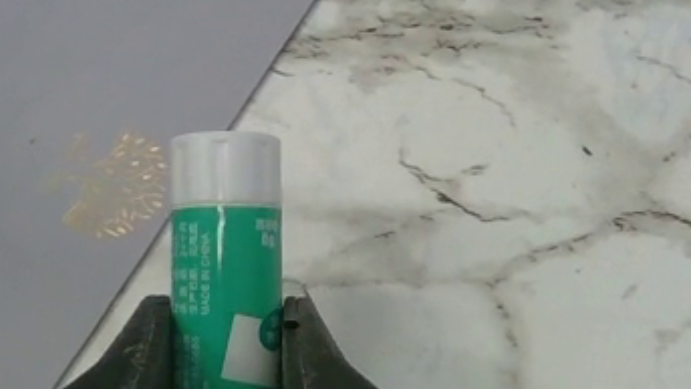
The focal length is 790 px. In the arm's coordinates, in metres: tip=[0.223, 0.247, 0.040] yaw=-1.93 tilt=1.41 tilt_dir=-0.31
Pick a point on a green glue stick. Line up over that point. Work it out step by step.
Green glue stick: at (226, 172)
Going straight down, the gripper lands at: (233, 320)
Error right in the picture ≈ 0.008 m
Error up in the picture ≈ 0.014 m
Picture right, in the arm's axes = (cos(yaw), sin(yaw)) = (cos(-1.93), sin(-1.93)) = (-0.352, -0.936)
Picture up, in the arm's axes = (-sin(yaw), cos(yaw)) = (0.936, -0.352)
Move = error right × picture right + error up × picture up = 0.008 × (-0.352, -0.936) + 0.014 × (0.936, -0.352) = (0.010, -0.012) m
Target = tip + move = (0.223, 0.247) + (0.010, -0.012) = (0.233, 0.235) m
Distance to move = √(0.010² + (-0.012)²) = 0.016 m
Lined up to begin with (within 0.02 m)? 0.016 < 0.02, so yes
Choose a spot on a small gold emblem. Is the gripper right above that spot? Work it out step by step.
Small gold emblem: at (123, 186)
Going straight down, the gripper lands at: (233, 320)
Error right in the picture ≈ -0.039 m
Error up in the picture ≈ 0.052 m
Picture right, in the arm's axes = (cos(yaw), sin(yaw)) = (cos(-1.93), sin(-1.93)) = (-0.352, -0.936)
Picture up, in the arm's axes = (-sin(yaw), cos(yaw)) = (0.936, -0.352)
Move = error right × picture right + error up × picture up = -0.039 × (-0.352, -0.936) + 0.052 × (0.936, -0.352) = (0.062, 0.018) m
Target = tip + move = (0.223, 0.247) + (0.062, 0.018) = (0.285, 0.265) m
Distance to move = √(0.062² + 0.018²) = 0.065 m
Lined up (within 0.02 m)? 0.065 ≥ 0.02, so no
